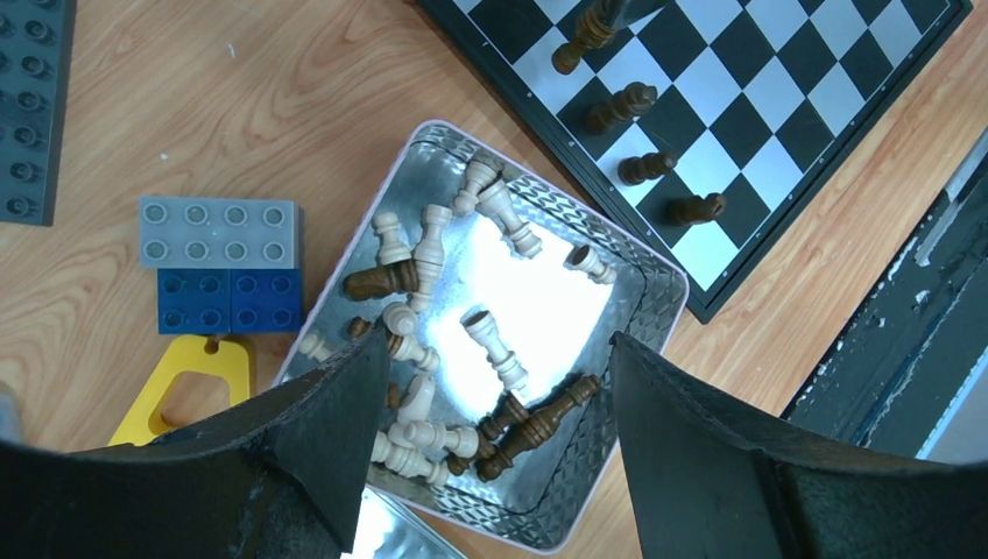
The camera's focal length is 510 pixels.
Horizontal alignment with the metal tin near <656, 312> requires moving which way, left or right?
Options: left | right
right
how far till the fingertips are even with the metal tin near <656, 312>
Options: 65 mm | 31 mm | 95 mm | 45 mm
95 mm
